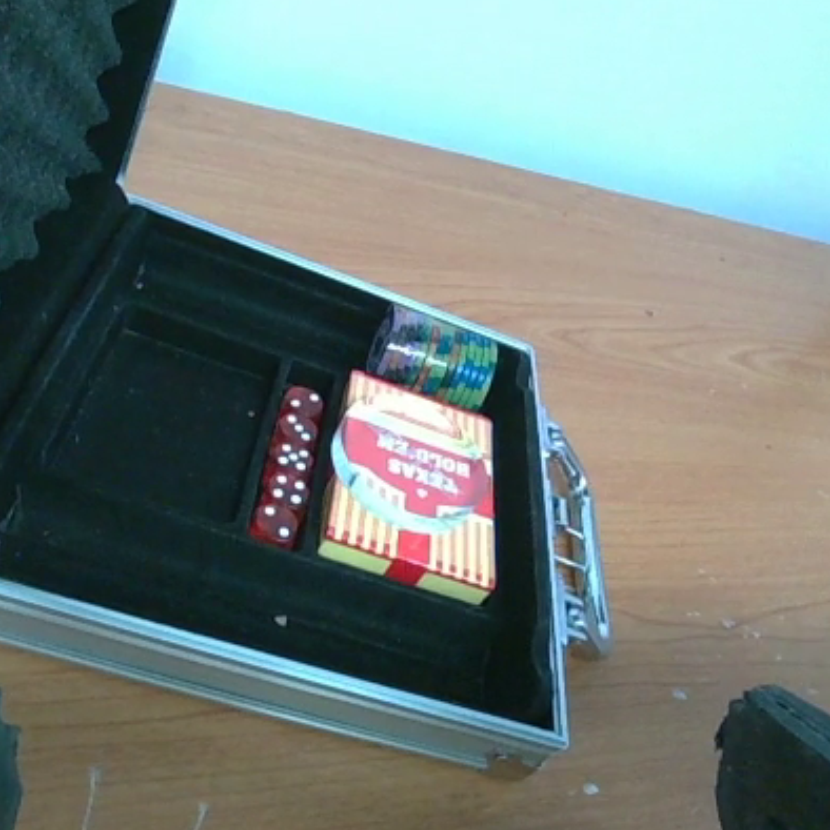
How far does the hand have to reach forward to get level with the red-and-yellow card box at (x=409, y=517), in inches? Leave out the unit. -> 7.5
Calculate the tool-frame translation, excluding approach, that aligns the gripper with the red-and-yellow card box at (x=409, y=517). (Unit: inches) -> 0.6 right and 3.1 down
